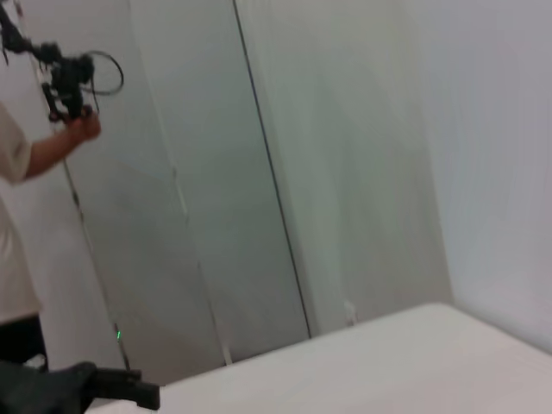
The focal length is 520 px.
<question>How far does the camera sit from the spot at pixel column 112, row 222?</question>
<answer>1.77 m</answer>
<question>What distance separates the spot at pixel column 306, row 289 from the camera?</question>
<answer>1.81 m</answer>
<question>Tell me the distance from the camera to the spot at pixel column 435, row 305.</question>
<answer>0.80 m</answer>
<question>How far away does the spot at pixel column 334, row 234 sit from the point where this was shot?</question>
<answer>1.39 m</answer>
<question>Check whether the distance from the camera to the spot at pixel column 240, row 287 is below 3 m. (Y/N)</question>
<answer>Y</answer>
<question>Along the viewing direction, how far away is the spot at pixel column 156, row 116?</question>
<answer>1.74 m</answer>
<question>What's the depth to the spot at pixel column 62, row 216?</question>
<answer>1.71 m</answer>
